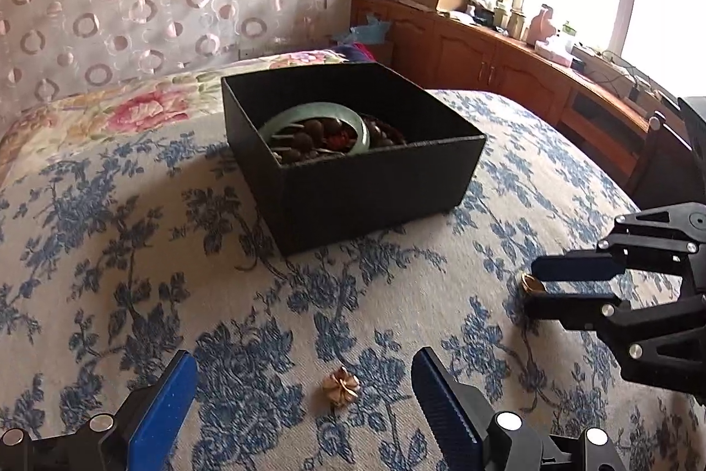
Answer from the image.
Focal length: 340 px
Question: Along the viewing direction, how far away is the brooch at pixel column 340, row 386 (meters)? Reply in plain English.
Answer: Measured from the camera, the brooch at pixel column 340, row 386 is 0.130 m away.

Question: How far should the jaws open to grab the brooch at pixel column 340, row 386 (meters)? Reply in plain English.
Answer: Width-wise, the brooch at pixel column 340, row 386 comes in at 0.015 m.

